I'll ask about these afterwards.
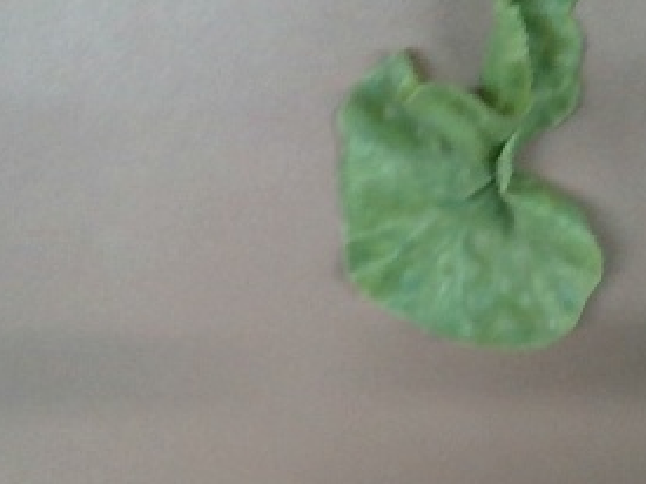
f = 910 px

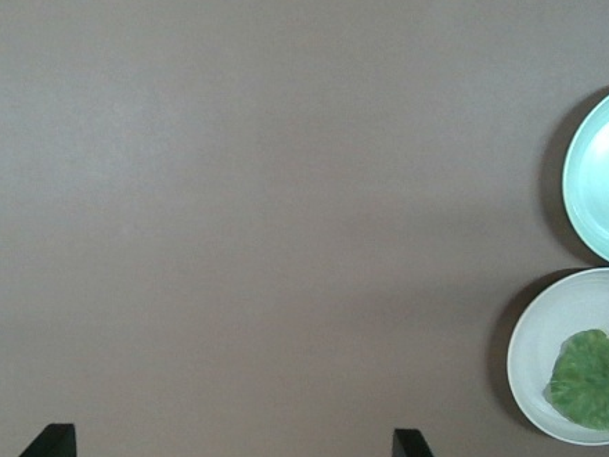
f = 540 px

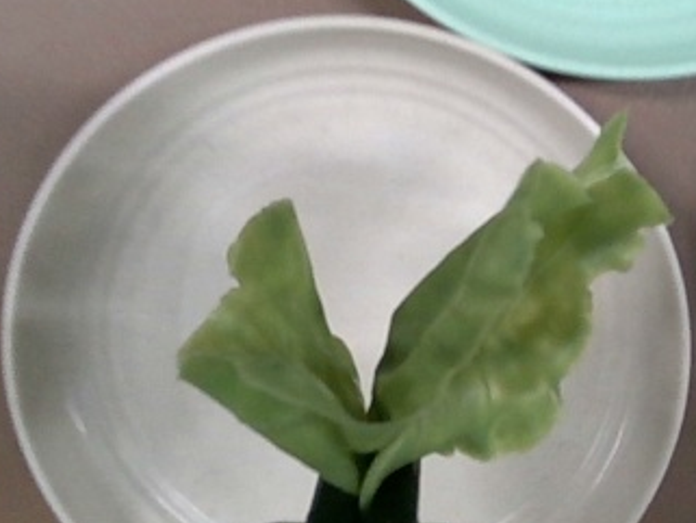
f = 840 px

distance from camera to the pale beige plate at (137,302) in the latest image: 25.9 cm
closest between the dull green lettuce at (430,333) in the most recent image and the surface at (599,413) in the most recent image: the dull green lettuce at (430,333) in the most recent image
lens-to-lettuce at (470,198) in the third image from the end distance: 32.4 cm
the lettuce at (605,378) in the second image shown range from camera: 59.9 cm
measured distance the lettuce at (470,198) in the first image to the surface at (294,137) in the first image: 6.7 cm
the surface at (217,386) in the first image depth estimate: 35.9 cm
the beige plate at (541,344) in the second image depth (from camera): 59.6 cm
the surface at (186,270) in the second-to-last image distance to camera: 57.4 cm
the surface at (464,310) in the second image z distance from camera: 59.5 cm
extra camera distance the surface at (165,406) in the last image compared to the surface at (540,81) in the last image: 4.8 cm
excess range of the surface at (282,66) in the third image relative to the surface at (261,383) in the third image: 9.1 cm
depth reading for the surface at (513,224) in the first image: 32.5 cm
